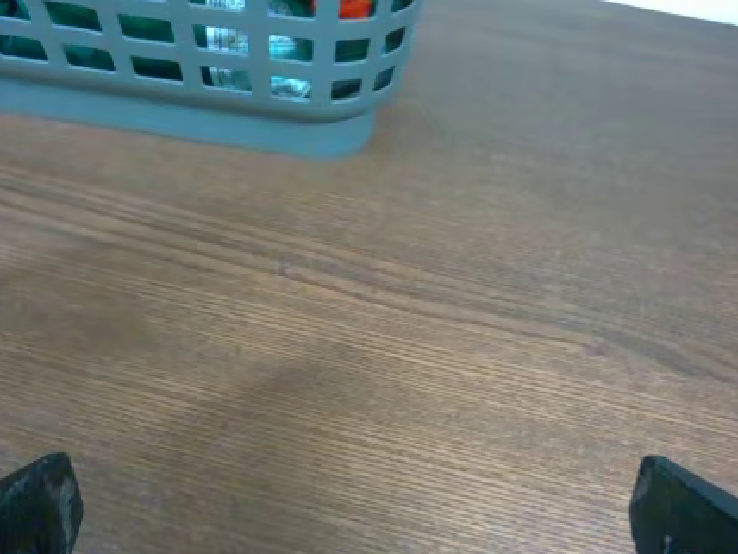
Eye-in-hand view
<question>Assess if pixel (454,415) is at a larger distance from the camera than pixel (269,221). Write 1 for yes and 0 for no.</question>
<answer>0</answer>
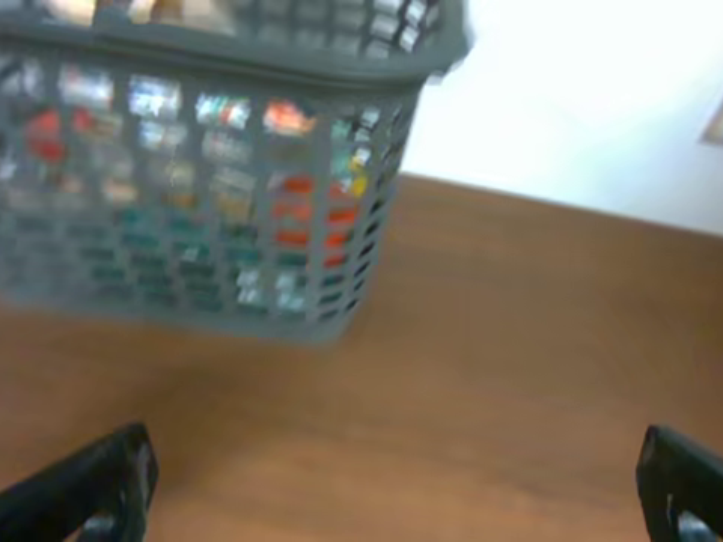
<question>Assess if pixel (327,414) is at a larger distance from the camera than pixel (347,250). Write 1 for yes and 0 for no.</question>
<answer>1</answer>
